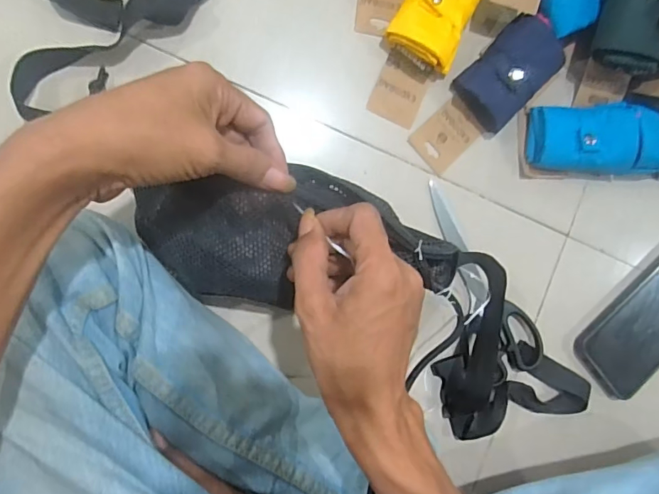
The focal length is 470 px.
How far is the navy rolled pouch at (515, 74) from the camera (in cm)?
43.0
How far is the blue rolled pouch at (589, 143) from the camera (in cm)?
43.6
